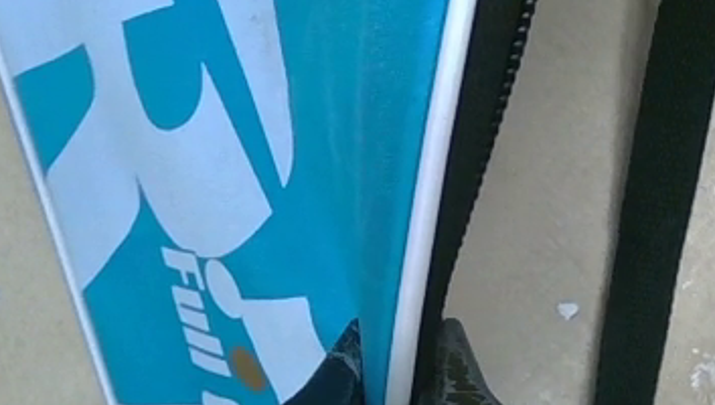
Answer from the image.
1. For this image, determine the depth of the surface at 641,302. Answer in inches. Number only.
9.5
2. Work out whether the surface at 195,1 or the surface at 703,209 is the more distant one.
surface at 703,209
3. What's the range from the camera to the surface at 219,322 (inches)? Number only.
8.6
4. How far into the scene is the surface at 209,331, counting from the camera (inches)? Number only.
8.8
